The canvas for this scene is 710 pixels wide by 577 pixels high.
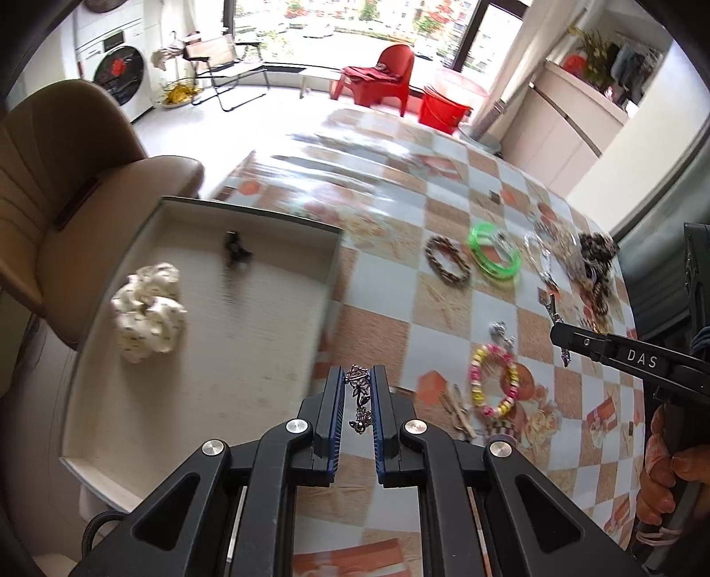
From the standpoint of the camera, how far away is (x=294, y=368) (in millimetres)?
216

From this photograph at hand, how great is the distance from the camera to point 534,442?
22.1 cm

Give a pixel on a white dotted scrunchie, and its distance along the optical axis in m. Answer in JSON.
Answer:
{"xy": [148, 310], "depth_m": 0.176}

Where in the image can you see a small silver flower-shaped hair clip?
[359, 397]

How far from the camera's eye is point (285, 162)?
330 mm

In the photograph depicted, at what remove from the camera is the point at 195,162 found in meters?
0.487

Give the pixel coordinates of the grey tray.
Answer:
(330, 266)

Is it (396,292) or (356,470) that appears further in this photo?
(396,292)

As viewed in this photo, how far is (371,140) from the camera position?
0.382m

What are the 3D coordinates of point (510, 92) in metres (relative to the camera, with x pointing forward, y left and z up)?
(1.152, -0.981, 1.355)

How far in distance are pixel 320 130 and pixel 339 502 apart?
483 mm

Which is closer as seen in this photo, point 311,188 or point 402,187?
point 311,188

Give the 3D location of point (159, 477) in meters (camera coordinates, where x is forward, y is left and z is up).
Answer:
(0.146, 0.164, -0.144)

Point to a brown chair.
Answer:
(66, 177)

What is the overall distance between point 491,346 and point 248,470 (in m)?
0.257

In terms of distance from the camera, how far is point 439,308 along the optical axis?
0.271 meters

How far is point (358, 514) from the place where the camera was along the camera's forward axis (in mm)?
173

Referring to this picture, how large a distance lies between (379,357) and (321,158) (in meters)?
0.282

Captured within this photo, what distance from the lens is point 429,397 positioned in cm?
22.8

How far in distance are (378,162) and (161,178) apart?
47.7 cm

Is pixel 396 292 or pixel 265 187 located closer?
pixel 396 292
